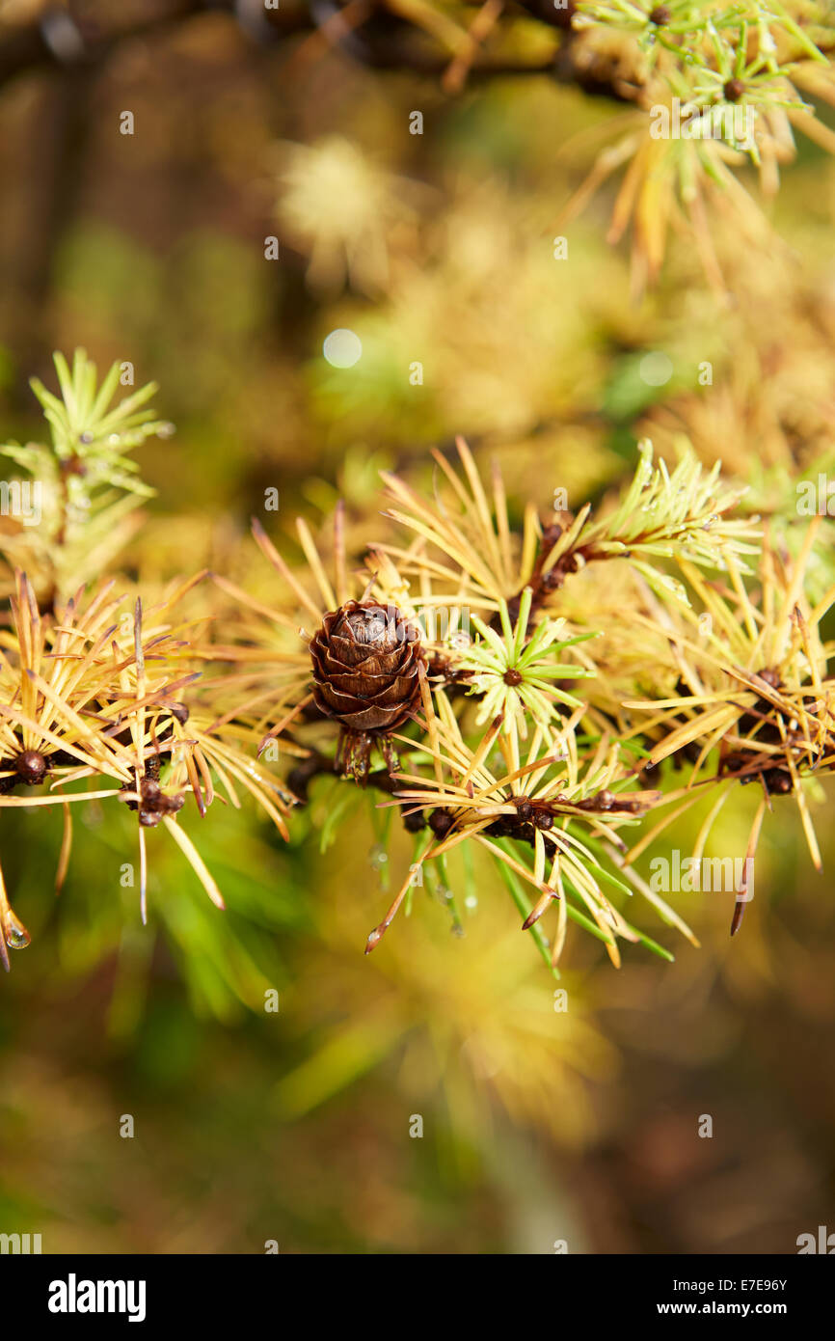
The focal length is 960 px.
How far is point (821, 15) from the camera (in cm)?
24.1
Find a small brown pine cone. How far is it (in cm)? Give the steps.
Position in the image: (367, 668)
Endpoints: (357, 601), (375, 734)
Size in the image = √((375 − 357)² + (734 − 601)²) = 134 px
Actual size ≈ 2.5 cm
Depth = focal length × actual size ÷ size in the image = 960 × 2.5 ÷ 134 = 17.9 cm
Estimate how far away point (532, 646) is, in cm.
17.9
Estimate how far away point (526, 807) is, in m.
0.176
